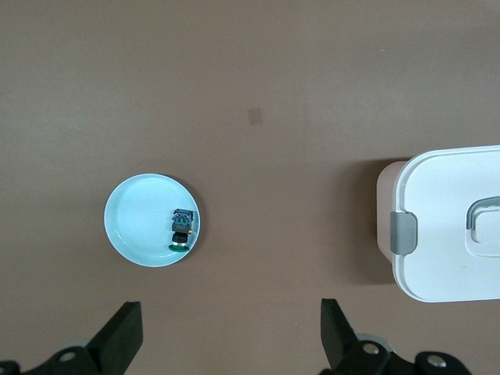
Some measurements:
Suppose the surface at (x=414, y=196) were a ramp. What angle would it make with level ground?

~1°

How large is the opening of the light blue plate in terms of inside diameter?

~16.7 cm

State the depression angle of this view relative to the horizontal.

~83°

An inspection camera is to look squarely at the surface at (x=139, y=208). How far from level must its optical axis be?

~90°

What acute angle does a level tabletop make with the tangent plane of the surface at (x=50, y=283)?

~0°

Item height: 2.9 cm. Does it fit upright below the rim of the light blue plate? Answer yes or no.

No

